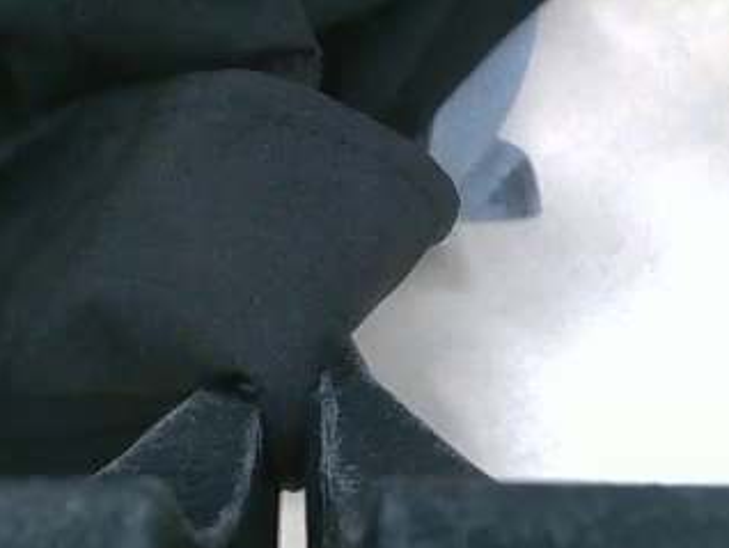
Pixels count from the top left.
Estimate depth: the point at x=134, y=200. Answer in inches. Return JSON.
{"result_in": 4.4}
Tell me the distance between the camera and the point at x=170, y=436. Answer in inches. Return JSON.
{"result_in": 3.6}
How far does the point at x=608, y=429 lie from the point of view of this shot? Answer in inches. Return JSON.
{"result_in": 8.8}
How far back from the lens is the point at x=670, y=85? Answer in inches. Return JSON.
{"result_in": 10.3}
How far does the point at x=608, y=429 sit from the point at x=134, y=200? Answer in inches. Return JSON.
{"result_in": 5.9}
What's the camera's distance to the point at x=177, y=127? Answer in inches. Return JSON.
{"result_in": 4.4}
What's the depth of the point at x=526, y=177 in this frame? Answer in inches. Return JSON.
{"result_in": 7.9}
